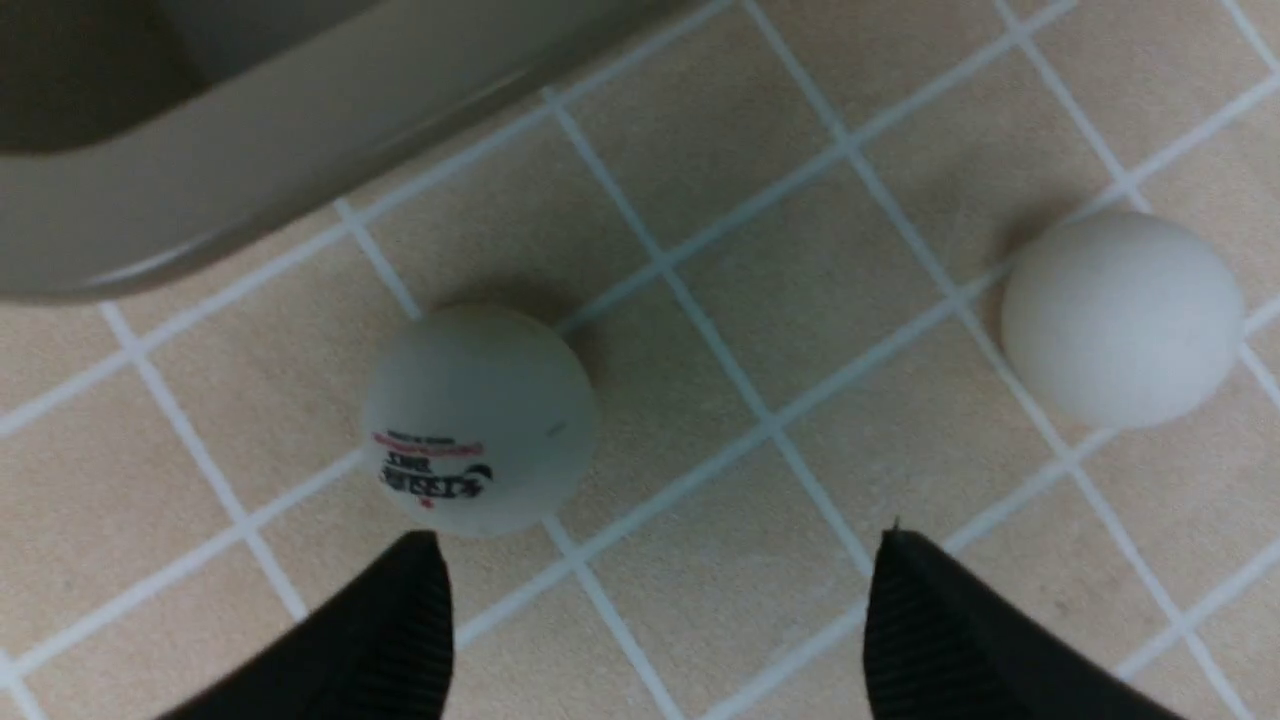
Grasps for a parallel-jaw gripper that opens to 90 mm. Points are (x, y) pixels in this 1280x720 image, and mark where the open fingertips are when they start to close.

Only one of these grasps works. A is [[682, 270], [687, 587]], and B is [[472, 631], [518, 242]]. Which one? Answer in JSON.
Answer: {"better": "B", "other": "misses"}

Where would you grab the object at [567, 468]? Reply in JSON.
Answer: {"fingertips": [[348, 532], [616, 333]]}

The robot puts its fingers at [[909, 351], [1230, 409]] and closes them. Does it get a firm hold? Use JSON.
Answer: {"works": true}

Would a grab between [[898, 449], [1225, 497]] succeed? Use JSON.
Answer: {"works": false, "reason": "slips"}

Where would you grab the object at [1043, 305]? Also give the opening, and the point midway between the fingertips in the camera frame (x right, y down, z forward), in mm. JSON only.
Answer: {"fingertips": [[1019, 189], [1136, 481]], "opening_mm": 64, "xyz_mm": [88, -8, 185]}

